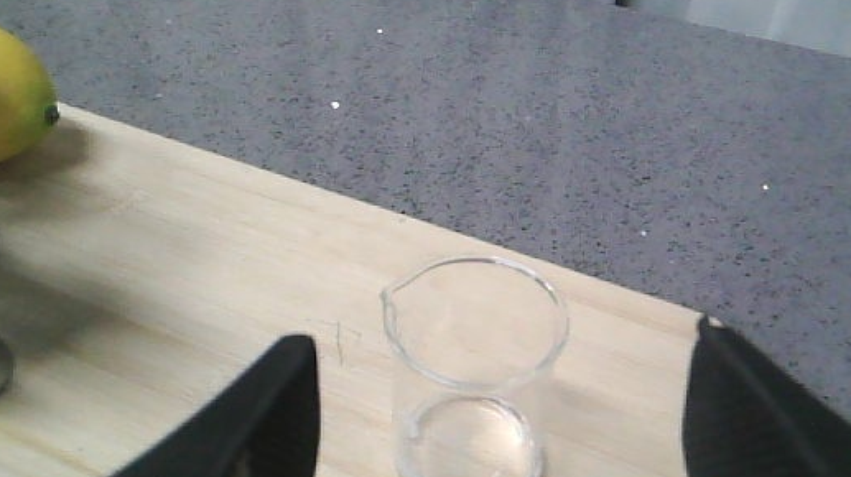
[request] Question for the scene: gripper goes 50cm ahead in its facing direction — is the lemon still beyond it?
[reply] No.
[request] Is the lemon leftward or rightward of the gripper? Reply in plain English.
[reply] It's left for the lemon.
